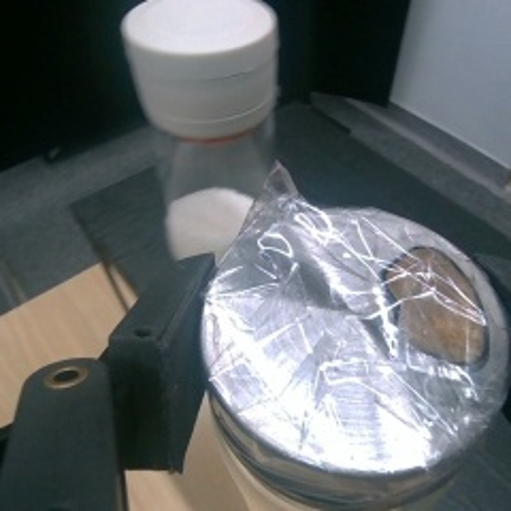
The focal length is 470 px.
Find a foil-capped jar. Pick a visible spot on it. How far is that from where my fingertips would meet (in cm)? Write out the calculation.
Where the fingertips would meet: at (338, 283), depth ≈ 11.2 cm
Foil-capped jar: at (352, 352), depth ≈ 8.3 cm
Ahead = object depth - fingertip depth = 8.3 - 11.2 = -2.9 cm
Right of the fingertips ≈ 0.0 cm
Down from the fingertips ≈ 1.1 cm
Distance = √(ahead² + right² + down²) = √((-2.9)² + 0.0² + 1.1²) = 3.1 cm
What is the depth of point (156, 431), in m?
0.076
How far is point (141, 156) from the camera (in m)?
1.702
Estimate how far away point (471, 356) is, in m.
0.082
